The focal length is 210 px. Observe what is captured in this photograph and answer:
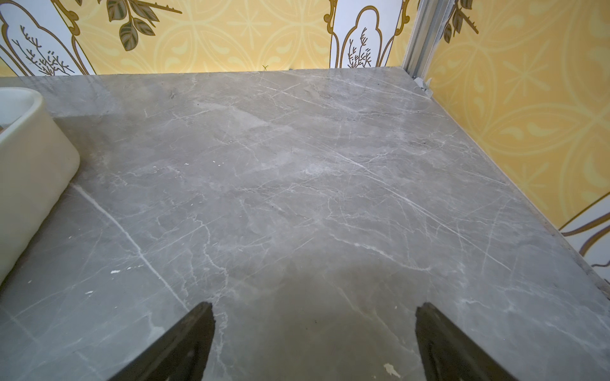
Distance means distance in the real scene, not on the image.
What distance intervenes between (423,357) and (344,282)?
79 millimetres

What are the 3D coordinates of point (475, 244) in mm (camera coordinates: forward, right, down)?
(192, 147, 45)

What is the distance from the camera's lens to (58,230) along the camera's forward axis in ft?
0.605

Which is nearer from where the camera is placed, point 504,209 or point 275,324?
point 275,324

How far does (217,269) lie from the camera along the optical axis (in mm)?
170

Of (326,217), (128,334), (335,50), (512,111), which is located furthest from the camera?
(335,50)

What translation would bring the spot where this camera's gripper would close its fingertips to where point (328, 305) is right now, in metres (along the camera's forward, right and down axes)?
(0.062, 0.012, 0.027)

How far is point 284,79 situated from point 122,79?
271mm

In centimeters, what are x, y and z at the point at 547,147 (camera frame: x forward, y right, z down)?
(25.4, 28.0, -4.9)

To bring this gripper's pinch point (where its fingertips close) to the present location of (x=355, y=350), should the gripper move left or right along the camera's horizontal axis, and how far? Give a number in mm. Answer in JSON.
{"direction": "right", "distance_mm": 29}

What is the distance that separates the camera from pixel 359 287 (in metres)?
0.165

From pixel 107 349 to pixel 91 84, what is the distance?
396 millimetres

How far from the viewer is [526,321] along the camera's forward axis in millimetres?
155

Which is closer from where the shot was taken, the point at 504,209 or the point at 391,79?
the point at 504,209

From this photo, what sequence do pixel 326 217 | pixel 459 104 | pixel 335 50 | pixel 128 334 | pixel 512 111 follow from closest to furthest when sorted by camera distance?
pixel 128 334
pixel 326 217
pixel 512 111
pixel 459 104
pixel 335 50

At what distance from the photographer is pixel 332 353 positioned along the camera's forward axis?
0.140 m

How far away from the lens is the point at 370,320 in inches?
5.99

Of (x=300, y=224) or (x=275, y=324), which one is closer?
(x=275, y=324)

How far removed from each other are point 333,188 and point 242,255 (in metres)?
0.108

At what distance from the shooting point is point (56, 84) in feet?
1.107

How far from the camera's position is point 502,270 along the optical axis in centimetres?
17.9

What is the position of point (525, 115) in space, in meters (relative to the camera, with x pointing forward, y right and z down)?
(0.274, 0.274, -0.091)

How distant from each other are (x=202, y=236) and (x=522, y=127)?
397 millimetres

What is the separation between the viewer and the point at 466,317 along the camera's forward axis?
0.156 meters

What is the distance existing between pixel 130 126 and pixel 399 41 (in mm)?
488

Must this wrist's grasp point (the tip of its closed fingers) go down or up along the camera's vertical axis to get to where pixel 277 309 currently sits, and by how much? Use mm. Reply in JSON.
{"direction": "down", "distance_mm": 29}

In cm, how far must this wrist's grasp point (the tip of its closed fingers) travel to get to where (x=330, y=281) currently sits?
7.6
